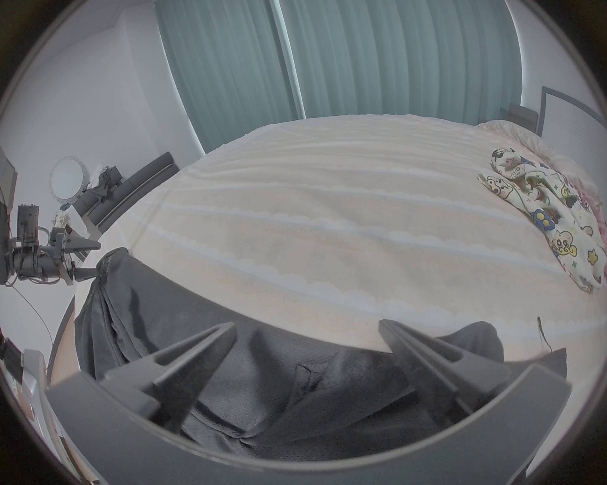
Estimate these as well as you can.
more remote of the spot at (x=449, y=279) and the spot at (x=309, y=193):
the spot at (x=309, y=193)
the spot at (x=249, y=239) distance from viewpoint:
0.188 m
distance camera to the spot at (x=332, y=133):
0.484 m
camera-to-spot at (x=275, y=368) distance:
0.087 m
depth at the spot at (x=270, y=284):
0.142 m
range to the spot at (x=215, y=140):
1.698 m
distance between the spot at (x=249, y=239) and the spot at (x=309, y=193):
0.109 m
